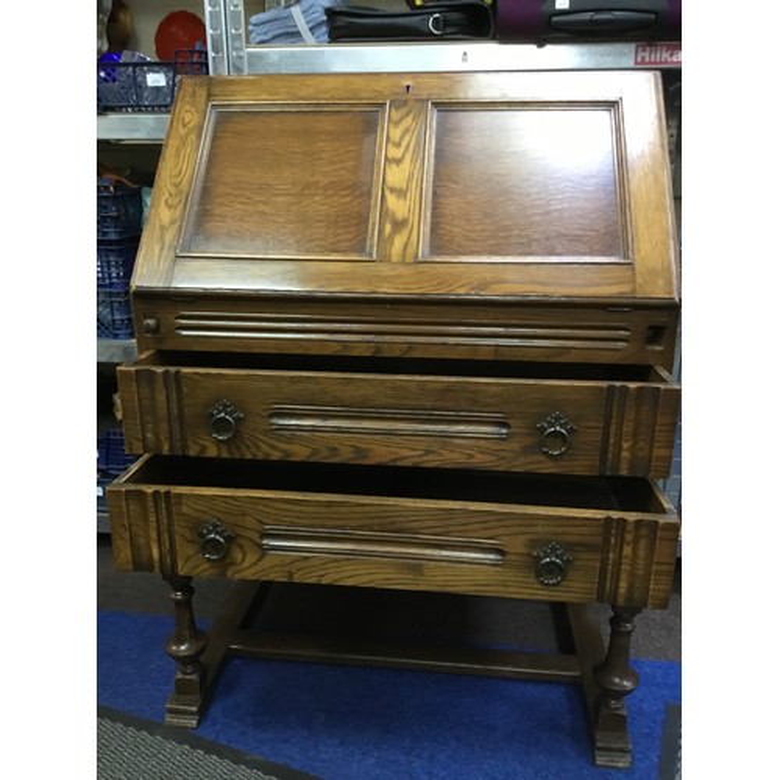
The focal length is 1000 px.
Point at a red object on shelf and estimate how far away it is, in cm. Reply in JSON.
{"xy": [178, 35], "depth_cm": 224.6}
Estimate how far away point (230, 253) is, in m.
1.592
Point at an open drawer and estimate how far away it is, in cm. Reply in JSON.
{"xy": [398, 531], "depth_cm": 150.1}
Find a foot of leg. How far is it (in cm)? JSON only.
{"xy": [615, 693], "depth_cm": 162.6}
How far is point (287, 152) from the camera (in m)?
1.649
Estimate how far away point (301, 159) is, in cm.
164.2
